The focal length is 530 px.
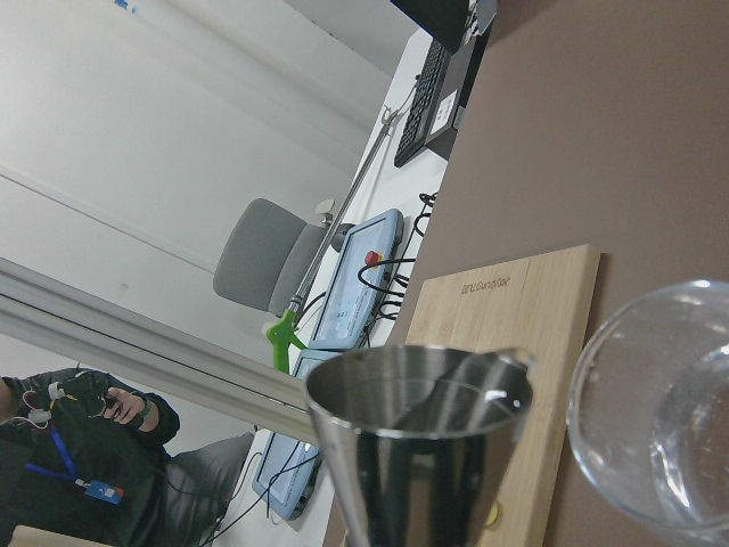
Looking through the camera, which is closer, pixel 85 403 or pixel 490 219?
pixel 490 219

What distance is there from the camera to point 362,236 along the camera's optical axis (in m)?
1.141

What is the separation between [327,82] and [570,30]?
1896 mm

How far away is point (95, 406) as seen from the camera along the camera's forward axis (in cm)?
110.1

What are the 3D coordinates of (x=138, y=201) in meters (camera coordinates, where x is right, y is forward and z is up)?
(-1.013, 2.367, 0.337)

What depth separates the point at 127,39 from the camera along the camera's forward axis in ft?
7.932

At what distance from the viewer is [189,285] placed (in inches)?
95.66

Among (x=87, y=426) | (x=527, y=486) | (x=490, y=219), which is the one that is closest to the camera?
(x=527, y=486)

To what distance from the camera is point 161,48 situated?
243.0 centimetres

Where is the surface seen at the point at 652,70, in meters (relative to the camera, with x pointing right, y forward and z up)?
(0.262, 0.483, 0.189)

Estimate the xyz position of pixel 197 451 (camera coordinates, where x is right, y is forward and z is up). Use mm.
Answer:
(-451, 1427, -472)

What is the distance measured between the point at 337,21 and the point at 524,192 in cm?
191.2

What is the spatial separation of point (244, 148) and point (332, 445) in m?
2.592

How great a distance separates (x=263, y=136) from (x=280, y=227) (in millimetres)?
752

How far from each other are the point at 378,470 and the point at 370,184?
117.9cm

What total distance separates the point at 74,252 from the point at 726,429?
2.472 m

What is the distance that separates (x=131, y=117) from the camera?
239.5cm

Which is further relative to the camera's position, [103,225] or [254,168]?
[254,168]

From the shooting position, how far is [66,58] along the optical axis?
90.16 inches

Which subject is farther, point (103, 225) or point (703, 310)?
point (103, 225)

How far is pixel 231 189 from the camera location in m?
2.583

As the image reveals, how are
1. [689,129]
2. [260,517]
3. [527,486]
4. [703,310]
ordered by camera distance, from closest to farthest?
[703,310]
[527,486]
[689,129]
[260,517]

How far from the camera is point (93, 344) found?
503 millimetres
